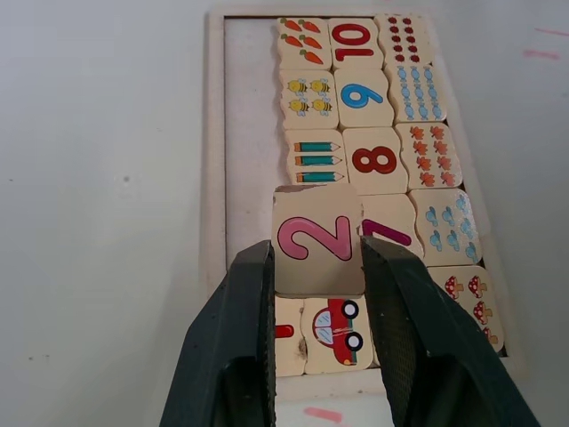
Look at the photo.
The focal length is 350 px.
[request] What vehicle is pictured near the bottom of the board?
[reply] A red car
[request] Quick one: depth of the point at (245, 201)? [m]
[reply] 0.156
[request] closer one? the point at (43, 371) / the point at (284, 277)
[reply] point at (284, 277)
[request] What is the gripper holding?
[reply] It is holding a tile with a pink number 2 on it.
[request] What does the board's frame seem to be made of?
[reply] Light wood
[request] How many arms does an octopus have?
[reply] Eight
[request] distance camera the puzzle board at (251, 116)
[m]
[reply] 0.172
